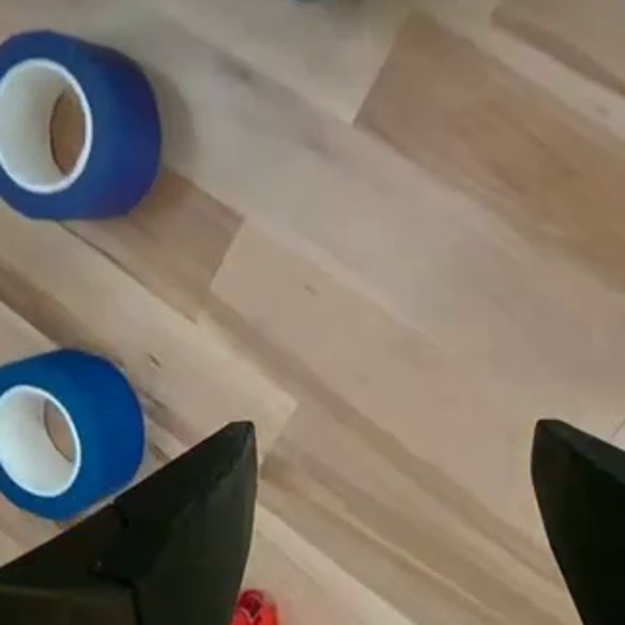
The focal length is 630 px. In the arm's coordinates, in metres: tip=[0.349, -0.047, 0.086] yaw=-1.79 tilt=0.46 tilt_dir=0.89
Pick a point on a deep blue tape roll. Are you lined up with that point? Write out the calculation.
Deep blue tape roll: pixel (43, 64)
Going straight down, the gripper lands at: (500, 356)
Error right in the picture ≈ -0.141 m
Error up in the picture ≈ 0.090 m
Picture right, in the arm's axes = (cos(yaw), sin(yaw)) = (cos(-1.79), sin(-1.79)) = (-0.217, -0.976)
Picture up, in the arm's axes = (-sin(yaw), cos(yaw)) = (0.976, -0.217)
Move = error right · picture right + error up · picture up = -0.141 · (-0.217, -0.976) + 0.090 · (0.976, -0.217) = (0.118, 0.118) m
Target = tip + move = (0.349, -0.047) + (0.118, 0.118) = (0.467, 0.071) m
Distance to move = √(0.118² + 0.118²) = 0.167 m
Lined up (within 0.02 m)? 0.167 ≥ 0.02, so no
